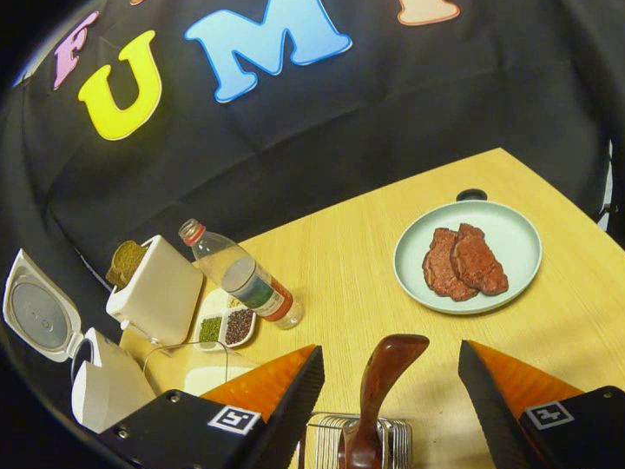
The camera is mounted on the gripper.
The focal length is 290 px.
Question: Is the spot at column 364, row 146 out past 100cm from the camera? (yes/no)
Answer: no

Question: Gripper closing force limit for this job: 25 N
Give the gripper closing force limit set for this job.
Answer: 25 N

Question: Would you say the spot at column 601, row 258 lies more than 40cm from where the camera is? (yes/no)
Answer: no

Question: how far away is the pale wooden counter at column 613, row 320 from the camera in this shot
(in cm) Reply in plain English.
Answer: 14.6cm, roughly.

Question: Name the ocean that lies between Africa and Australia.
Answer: The Indian Ocean lies between Africa and Australia.

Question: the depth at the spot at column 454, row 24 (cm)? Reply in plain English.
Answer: Maybe 41.0cm.

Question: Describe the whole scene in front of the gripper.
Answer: A light wooden table stands in front of a black cloth backdrop decorated with large colourful letters. On the table are a pan or plate holding pieces of meat, a clear bottle, a toaster, a small divided dish and a white appliance with its lid open. Two black and orange gripper fingers reach in from the bottom, with a dark brown handle between them.

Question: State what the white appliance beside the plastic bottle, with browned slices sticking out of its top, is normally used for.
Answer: It is a toaster, normally used for browning slices of bread.

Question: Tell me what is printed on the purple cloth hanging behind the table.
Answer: The cloth behind the table is black, not purple, and it has large colourful letters on it.

